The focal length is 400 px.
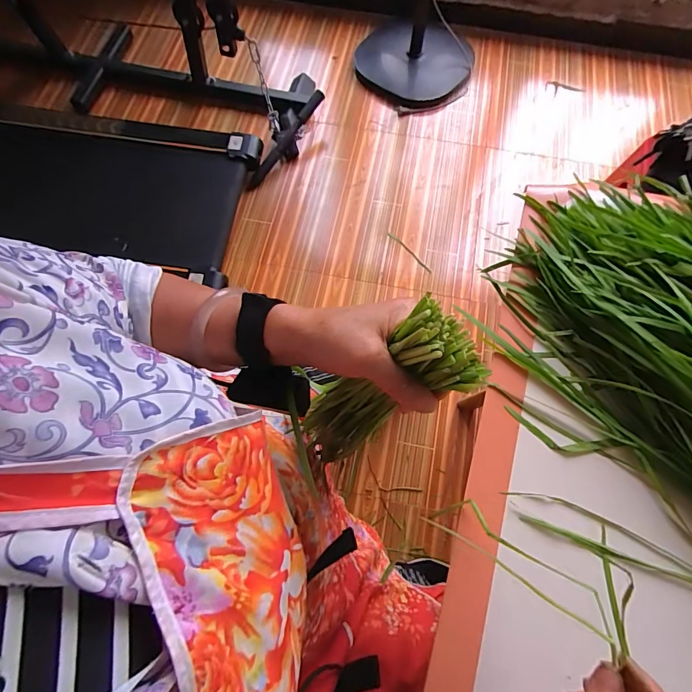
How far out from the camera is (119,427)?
0.711ft

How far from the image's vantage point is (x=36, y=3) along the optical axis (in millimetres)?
1362

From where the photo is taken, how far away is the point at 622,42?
1649 millimetres

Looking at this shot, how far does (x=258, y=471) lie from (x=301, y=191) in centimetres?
121.3

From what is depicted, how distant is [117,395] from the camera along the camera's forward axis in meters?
0.223

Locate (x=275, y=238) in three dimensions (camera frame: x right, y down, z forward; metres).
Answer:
(-0.226, -0.343, 1.289)

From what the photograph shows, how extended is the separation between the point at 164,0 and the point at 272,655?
77.14 inches

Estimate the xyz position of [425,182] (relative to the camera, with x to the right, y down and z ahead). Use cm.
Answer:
(26.4, -54.5, 134.1)

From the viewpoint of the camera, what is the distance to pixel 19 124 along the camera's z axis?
1.274 meters

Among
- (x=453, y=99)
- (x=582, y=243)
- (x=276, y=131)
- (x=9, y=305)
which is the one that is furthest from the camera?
(x=453, y=99)

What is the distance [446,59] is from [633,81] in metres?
0.816

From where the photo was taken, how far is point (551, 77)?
5.316ft

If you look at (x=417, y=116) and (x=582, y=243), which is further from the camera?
(x=417, y=116)

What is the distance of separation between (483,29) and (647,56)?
0.684m

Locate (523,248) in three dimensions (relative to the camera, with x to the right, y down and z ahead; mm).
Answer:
(189, -104, 429)

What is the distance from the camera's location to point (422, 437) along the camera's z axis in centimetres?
106.3

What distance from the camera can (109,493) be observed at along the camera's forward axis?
19.6 centimetres

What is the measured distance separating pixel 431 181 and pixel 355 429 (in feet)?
3.977

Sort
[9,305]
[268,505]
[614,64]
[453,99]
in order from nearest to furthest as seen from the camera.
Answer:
[9,305] → [268,505] → [453,99] → [614,64]

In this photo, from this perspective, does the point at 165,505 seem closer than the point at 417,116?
Yes

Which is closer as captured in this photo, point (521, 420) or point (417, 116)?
point (521, 420)

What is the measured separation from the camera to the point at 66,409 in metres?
0.200

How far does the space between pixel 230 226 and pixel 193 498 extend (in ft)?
3.995
